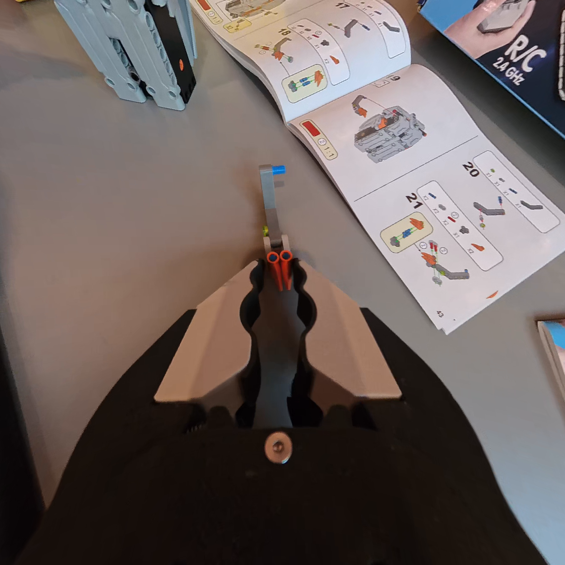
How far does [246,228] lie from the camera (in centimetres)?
16.2

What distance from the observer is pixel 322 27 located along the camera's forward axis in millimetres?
185

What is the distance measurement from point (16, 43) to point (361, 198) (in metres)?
0.323

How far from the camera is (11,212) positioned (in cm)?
16.3

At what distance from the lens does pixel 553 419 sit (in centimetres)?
13.2

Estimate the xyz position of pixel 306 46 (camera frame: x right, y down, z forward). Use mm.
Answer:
(18, -178, 179)

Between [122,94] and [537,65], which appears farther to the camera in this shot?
[122,94]

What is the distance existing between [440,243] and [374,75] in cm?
14.9

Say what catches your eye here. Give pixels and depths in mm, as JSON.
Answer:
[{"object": "bent grey beam", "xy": [269, 202], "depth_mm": 156}, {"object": "model", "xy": [137, 52], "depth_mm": 152}, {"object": "blue pin", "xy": [279, 169], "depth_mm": 149}]

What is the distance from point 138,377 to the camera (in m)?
0.069

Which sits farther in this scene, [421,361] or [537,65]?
[537,65]

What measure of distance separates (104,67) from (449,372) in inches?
11.95

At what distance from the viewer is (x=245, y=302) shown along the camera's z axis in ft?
0.326

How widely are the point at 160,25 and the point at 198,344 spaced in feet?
0.642

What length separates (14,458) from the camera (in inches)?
4.73

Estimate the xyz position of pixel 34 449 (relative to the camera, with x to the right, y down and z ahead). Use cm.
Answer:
(-13.2, 8.9, 12.6)

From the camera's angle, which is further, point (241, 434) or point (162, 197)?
point (162, 197)

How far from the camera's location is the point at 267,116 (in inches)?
7.38
